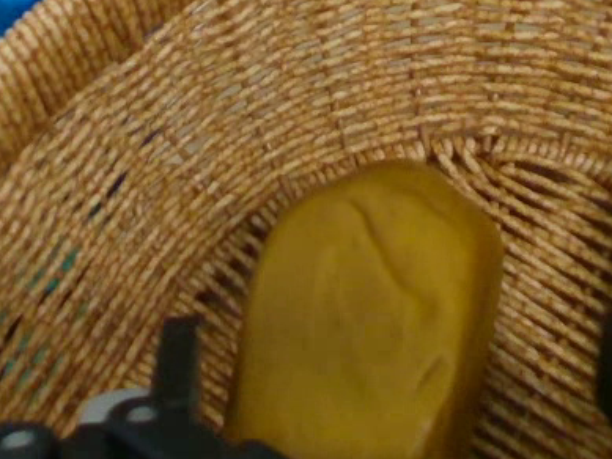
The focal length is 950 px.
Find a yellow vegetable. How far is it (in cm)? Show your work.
Location: (373, 324)
Endpoints: (247, 297), (488, 353)
Size in the image = √((488 − 247)² + (353 − 297)²) = 247 px
True size ≈ 5.1 cm
Distance from the camera = focal length × true size / size in the image = 950 × 5.1 / 247 = 19.6 cm
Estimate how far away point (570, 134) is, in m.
0.249
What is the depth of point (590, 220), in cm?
24.4
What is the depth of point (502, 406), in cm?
23.3
